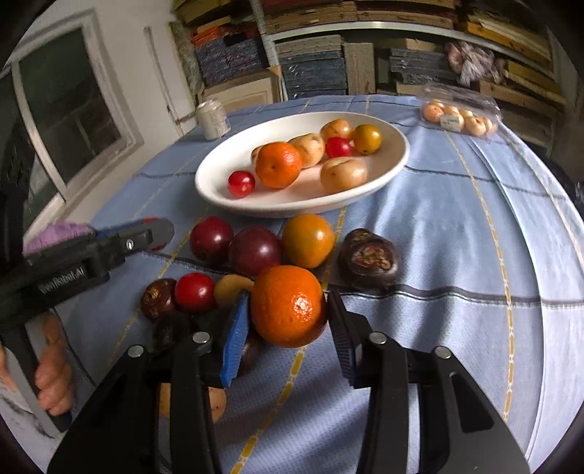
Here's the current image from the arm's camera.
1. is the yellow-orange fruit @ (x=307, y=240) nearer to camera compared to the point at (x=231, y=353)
nope
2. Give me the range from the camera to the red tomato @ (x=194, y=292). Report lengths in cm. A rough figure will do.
15
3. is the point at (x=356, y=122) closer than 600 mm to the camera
yep
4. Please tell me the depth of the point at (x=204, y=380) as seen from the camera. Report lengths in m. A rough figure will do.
0.06
